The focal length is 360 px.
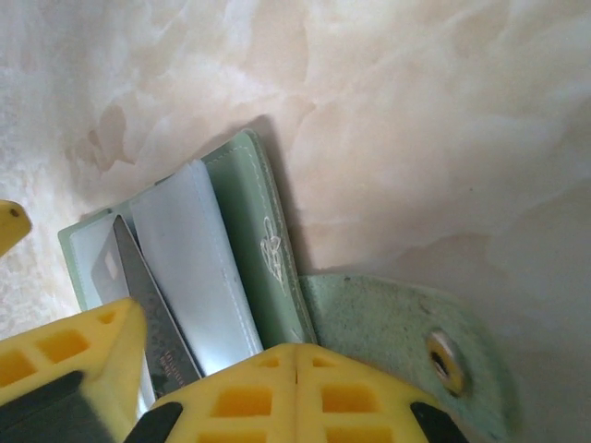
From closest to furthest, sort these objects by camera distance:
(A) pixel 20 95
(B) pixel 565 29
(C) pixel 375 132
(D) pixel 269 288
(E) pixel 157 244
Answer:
(B) pixel 565 29 < (C) pixel 375 132 < (D) pixel 269 288 < (E) pixel 157 244 < (A) pixel 20 95

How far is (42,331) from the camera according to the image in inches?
3.67

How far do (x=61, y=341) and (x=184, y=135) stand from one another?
2.85 inches

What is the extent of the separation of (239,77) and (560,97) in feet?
0.252

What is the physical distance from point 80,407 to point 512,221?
9.8 cm

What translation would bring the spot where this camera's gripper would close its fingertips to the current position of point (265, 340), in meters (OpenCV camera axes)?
(-0.009, -0.002, 0.013)

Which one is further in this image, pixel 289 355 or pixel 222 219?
pixel 222 219

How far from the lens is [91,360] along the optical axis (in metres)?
0.088

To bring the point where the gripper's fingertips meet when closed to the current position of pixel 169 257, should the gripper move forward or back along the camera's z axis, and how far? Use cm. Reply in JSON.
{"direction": "forward", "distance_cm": 3.2}

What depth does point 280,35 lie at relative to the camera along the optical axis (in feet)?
0.300

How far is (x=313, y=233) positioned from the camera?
9.5 centimetres

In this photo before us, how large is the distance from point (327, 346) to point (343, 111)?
0.059 meters

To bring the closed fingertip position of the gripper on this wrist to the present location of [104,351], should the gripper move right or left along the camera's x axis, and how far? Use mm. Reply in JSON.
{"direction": "left", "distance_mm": 49}

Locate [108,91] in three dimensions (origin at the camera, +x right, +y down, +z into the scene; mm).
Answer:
(-81, -58, 156)

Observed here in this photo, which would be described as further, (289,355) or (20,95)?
(20,95)

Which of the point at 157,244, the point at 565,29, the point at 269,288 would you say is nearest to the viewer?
the point at 565,29

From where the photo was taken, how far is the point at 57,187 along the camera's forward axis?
0.710 feet

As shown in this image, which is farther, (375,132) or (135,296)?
(135,296)

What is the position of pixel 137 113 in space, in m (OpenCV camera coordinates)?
(-0.063, -0.044, 0.143)

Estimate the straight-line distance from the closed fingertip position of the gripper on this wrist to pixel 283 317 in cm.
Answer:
1.2

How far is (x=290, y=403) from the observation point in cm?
6.4

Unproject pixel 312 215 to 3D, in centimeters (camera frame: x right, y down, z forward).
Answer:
(0.4, -0.3, 9.4)

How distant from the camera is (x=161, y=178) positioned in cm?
13.9

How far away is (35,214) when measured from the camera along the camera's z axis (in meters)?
0.255

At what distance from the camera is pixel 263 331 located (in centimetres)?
10.7

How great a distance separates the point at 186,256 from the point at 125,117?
0.239 feet
